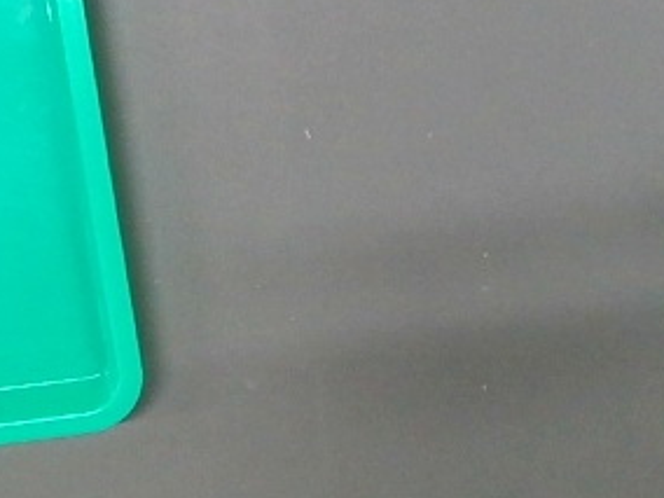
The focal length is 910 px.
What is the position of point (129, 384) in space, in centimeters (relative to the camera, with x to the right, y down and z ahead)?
(-12.1, 8.1, 53.4)

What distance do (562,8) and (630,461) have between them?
0.295 metres

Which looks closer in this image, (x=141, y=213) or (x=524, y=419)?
(x=141, y=213)

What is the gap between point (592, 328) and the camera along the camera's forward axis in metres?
0.587

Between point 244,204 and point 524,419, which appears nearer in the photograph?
point 244,204

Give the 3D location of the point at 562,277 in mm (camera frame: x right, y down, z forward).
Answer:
(141, 17, 576)

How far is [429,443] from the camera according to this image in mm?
594

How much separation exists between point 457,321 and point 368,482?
122 millimetres

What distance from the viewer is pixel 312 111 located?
0.536 metres

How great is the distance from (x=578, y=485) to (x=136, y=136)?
1.194 ft

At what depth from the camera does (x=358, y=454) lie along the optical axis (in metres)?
0.591

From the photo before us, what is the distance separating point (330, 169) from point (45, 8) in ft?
0.625

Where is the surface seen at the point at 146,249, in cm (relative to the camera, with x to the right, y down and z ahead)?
(-11.4, 0.0, 54.5)

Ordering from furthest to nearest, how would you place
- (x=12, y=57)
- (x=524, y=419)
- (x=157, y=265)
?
(x=524, y=419) → (x=157, y=265) → (x=12, y=57)

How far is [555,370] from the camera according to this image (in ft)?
1.938

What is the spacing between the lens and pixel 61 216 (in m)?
0.533

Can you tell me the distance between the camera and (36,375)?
1.820 feet

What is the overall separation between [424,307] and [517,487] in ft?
0.461

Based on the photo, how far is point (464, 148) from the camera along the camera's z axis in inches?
21.67

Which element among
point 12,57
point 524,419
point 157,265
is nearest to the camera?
point 12,57

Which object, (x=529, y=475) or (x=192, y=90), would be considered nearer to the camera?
(x=192, y=90)

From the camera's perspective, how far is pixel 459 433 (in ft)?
1.951

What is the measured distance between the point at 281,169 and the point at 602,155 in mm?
194
